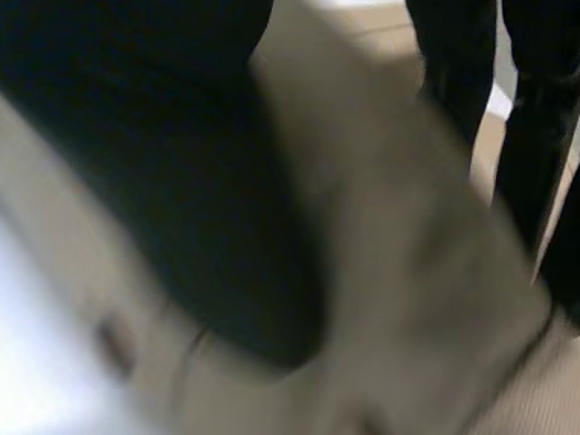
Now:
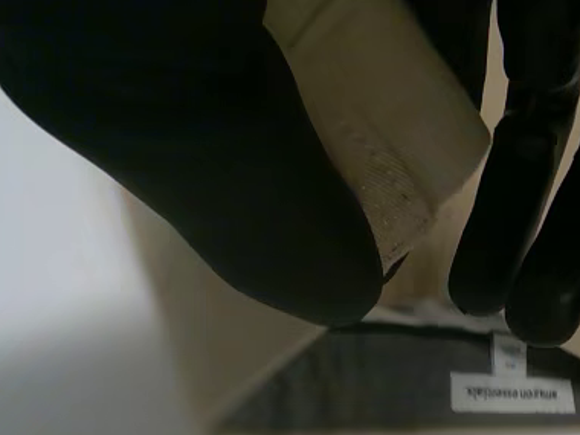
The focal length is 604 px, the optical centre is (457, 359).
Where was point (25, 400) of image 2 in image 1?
out of view
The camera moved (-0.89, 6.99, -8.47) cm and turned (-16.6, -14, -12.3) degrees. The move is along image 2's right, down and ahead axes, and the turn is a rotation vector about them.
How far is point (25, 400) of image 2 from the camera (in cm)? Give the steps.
Match in image 1: out of view, so can't triangulate
Estimated depth ≈ 18.8 cm
